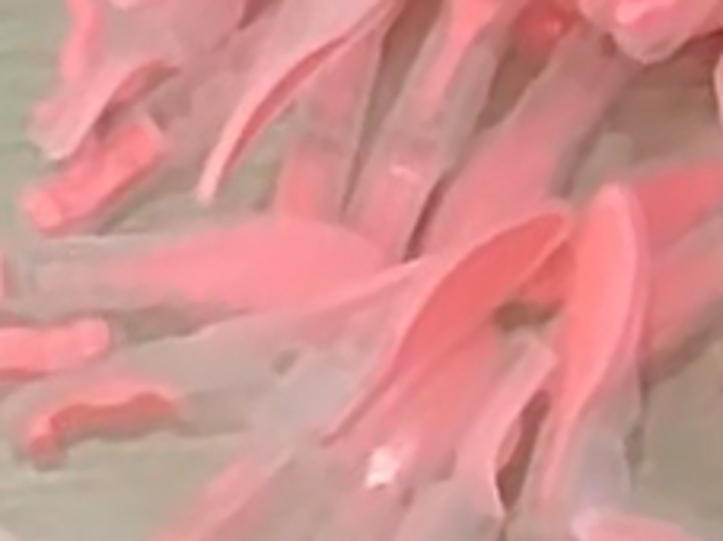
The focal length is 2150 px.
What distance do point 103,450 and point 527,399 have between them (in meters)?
0.064

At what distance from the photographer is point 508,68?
1.137 feet

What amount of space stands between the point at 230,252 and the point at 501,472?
0.053m

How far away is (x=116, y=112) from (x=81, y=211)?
0.056 feet

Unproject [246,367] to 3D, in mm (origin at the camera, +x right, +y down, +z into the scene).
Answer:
(-17, 14, 318)

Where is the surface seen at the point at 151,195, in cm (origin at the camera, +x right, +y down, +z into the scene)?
(-3.3, -1.2, 33.7)

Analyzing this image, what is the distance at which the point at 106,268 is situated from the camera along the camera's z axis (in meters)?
0.324

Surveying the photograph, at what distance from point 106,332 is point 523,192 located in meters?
0.069

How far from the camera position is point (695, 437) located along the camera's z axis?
326 millimetres

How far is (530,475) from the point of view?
310mm

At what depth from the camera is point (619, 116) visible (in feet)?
1.146

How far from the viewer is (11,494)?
1.061 feet

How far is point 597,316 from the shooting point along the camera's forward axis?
1.039 ft

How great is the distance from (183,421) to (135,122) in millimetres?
50

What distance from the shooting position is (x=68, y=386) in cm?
31.7

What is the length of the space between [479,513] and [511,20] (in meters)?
0.081

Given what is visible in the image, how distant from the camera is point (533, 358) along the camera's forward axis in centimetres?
31.7

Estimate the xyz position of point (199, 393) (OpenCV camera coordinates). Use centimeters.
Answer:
(-2.4, 1.8, 31.8)
